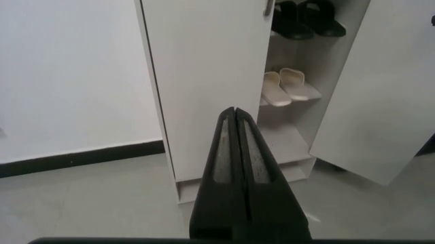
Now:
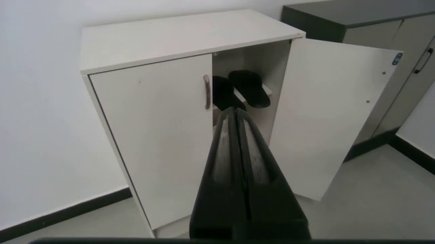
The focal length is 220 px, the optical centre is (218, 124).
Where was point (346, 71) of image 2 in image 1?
out of view
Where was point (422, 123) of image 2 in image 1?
out of view
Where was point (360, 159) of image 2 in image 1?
out of view
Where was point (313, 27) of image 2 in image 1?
out of view
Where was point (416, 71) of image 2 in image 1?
out of view
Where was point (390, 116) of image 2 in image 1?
out of view
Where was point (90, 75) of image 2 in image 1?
out of view
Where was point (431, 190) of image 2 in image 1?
out of view
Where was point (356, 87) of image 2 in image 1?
out of view
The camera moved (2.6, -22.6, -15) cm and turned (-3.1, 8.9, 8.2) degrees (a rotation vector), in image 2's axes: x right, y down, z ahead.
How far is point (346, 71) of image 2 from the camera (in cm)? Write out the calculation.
Same point in image 1: out of view, so can't triangulate
Estimated depth ≈ 67.2 cm
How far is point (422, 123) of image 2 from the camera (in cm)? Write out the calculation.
Same point in image 1: out of view, so can't triangulate
Estimated depth ≈ 151.3 cm
